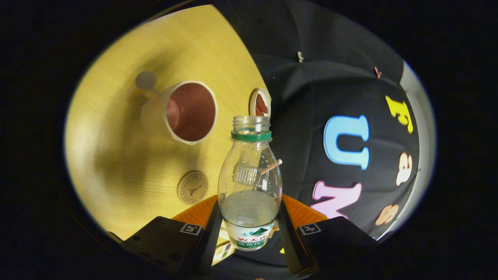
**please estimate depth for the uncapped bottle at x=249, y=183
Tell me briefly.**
It's 0.093m away.

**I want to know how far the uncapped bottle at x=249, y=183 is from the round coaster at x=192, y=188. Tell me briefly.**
The distance is about 0.253m.

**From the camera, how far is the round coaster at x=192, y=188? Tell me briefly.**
The round coaster at x=192, y=188 sits about 0.279m away.

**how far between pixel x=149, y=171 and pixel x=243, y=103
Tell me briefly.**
approx 0.411m

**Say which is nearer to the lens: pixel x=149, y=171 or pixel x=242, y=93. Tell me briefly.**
Pixel x=149, y=171 is closest.

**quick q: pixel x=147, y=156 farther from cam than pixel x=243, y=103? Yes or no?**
no

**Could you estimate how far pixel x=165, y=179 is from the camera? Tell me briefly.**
About 0.214m from the camera.

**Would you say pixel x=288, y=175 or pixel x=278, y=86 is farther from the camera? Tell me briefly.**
It would be pixel x=278, y=86.

